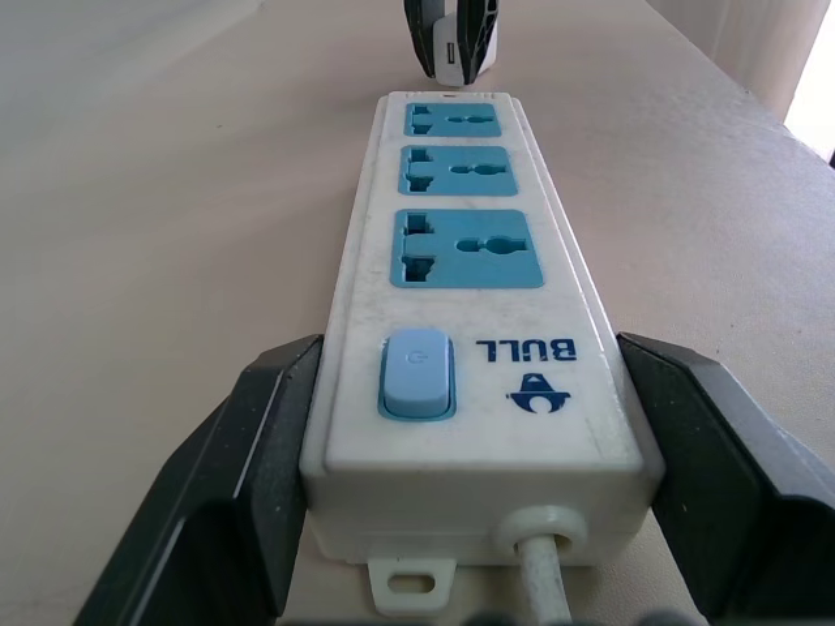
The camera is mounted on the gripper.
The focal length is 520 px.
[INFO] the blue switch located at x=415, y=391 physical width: 0.4 inches.
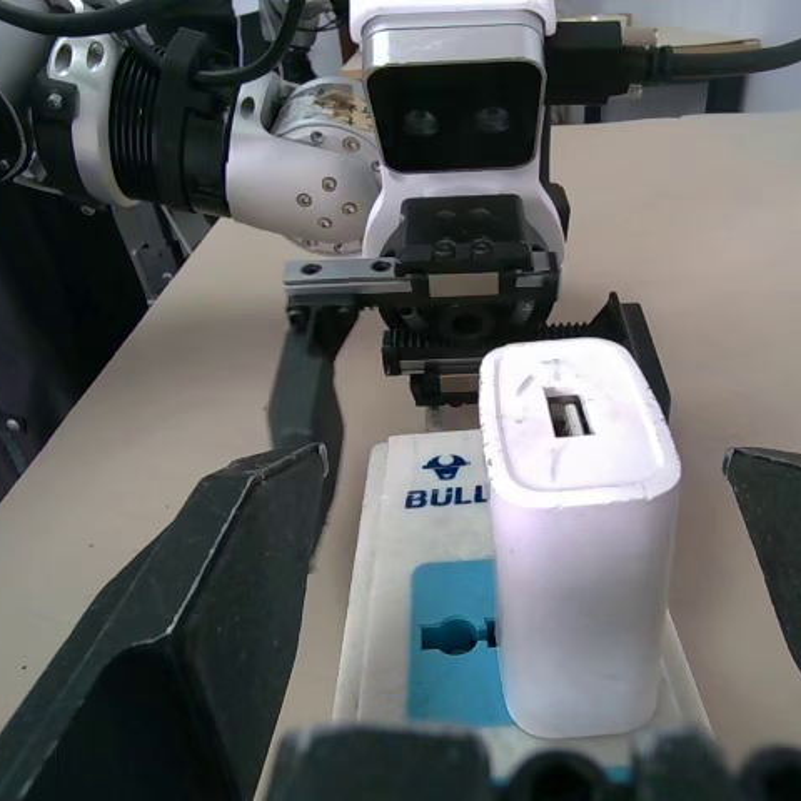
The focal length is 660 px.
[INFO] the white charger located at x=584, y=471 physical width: 1.0 inches.
